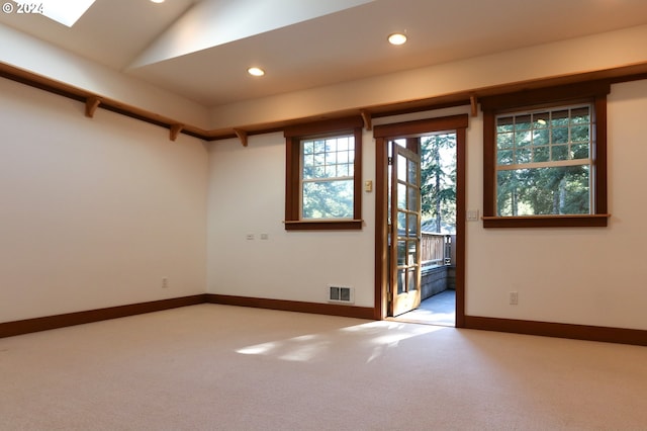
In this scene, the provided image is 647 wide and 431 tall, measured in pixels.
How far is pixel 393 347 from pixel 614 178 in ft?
7.82

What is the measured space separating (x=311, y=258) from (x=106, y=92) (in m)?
2.84

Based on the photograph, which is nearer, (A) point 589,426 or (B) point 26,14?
(A) point 589,426

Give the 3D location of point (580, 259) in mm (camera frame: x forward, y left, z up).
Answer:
(3533, -2261, -386)

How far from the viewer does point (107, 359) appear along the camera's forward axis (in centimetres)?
279

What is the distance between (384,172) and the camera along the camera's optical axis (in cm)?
448

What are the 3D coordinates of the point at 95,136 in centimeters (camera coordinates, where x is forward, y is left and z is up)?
(423, 240, 84)

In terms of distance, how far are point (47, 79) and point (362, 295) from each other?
12.3 ft

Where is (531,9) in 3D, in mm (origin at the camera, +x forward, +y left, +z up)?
(3061, -1582, 1566)

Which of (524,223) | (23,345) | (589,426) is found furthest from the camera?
(524,223)

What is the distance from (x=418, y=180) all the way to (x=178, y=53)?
10.7 feet

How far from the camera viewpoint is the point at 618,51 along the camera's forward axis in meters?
3.32

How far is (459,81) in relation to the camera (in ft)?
12.8

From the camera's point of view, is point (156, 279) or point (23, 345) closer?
point (23, 345)

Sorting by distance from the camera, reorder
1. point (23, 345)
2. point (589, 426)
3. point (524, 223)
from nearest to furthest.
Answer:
point (589, 426) < point (23, 345) < point (524, 223)

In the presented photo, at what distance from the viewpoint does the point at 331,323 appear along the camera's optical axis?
416 cm

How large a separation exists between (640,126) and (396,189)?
2.26 m

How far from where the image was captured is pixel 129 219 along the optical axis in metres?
4.54

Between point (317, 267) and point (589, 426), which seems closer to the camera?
point (589, 426)

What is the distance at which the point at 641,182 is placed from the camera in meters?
3.38

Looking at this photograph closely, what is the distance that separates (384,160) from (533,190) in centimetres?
152

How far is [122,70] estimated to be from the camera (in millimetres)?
4285

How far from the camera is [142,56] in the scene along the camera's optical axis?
4.18m
